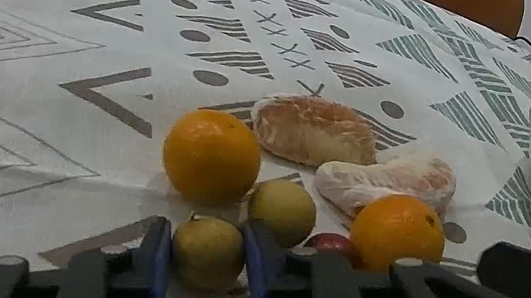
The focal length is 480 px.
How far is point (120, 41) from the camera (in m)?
0.254
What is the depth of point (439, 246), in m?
0.168
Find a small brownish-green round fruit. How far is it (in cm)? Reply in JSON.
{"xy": [281, 204], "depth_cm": 17.4}
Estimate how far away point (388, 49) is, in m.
0.366
